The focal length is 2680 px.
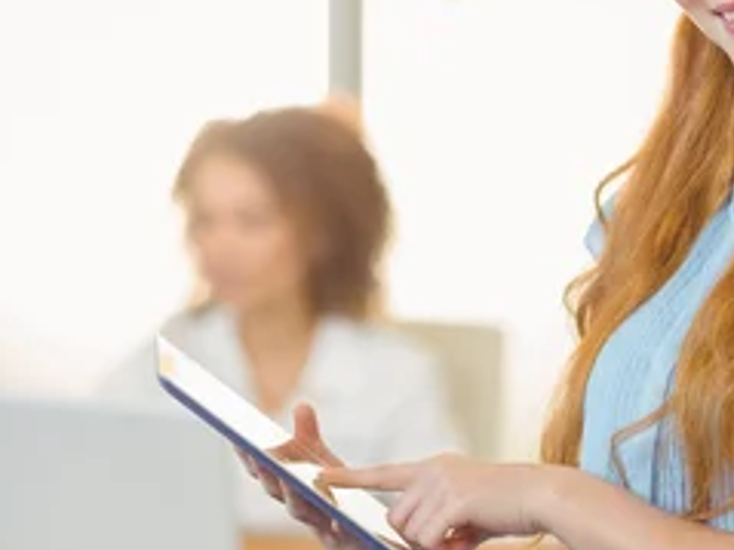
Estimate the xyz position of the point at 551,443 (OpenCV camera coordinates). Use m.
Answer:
(0.12, 0.11, 1.77)

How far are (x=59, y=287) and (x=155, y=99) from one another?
0.39 m

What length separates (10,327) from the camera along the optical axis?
16.0 feet

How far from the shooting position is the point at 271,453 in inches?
63.3

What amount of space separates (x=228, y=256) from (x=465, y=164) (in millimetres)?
1043

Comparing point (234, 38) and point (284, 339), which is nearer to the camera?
point (284, 339)

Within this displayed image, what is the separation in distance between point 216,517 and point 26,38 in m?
2.11

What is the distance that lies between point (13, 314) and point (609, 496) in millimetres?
3427

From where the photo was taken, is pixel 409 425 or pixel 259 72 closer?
pixel 409 425

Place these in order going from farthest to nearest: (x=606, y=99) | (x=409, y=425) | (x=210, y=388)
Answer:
(x=606, y=99)
(x=409, y=425)
(x=210, y=388)

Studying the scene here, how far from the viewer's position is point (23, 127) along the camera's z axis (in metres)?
4.85

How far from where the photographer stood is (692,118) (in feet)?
5.67

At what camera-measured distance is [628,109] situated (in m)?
4.45

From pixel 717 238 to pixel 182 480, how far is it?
1.30 meters

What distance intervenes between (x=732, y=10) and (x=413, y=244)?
9.90ft

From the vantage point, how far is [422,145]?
4540 mm

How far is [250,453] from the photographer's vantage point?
158cm

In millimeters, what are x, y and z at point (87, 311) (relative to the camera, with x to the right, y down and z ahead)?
(-502, 66, 4823)

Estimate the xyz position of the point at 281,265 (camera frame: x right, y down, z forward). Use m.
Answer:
(-0.11, -0.01, 3.56)

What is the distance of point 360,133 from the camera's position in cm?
364

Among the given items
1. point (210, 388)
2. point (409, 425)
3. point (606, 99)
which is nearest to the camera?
point (210, 388)

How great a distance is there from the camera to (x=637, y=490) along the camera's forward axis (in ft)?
5.26

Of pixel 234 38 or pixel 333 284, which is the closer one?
pixel 333 284
